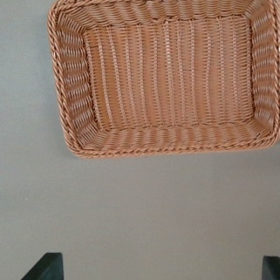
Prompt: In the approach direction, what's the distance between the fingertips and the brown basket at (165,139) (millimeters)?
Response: 392 millimeters or so.

